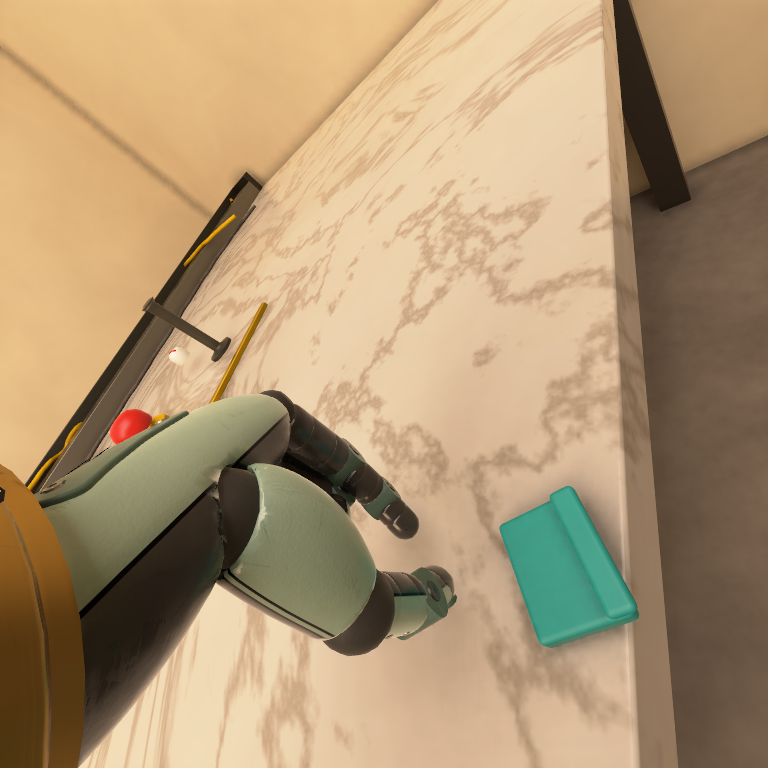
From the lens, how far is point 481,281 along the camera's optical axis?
248 millimetres

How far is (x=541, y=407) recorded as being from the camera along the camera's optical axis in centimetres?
17.2

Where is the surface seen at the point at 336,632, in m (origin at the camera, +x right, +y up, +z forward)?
(-0.010, -0.051, 0.081)

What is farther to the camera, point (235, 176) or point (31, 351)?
point (235, 176)

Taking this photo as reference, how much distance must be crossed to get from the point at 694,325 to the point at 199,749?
1092 mm

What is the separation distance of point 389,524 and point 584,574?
0.066 metres

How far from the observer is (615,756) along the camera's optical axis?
0.103 metres

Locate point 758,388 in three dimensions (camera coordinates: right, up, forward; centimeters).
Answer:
(70.6, -0.8, 74.6)

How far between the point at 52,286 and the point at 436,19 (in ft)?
4.394

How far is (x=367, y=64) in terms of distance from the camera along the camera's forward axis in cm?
108.6

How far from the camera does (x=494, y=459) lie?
0.174 m

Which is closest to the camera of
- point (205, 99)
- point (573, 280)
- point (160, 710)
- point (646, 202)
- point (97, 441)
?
point (573, 280)

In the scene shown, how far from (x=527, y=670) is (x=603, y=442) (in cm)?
8.0

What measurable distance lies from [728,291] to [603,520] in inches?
40.98

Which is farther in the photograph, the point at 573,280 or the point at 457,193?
the point at 457,193

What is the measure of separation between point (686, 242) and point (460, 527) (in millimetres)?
1192

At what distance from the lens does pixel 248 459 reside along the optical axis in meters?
0.084

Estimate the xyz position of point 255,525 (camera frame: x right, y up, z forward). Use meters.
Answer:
(-0.023, -0.026, 0.072)

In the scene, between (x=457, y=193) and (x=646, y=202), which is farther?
(x=646, y=202)

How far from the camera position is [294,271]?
56.6 cm

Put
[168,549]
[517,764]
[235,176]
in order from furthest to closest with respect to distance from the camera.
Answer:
[235,176]
[517,764]
[168,549]

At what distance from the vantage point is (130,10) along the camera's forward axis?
3.659 feet

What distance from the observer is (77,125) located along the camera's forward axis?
4.638 ft
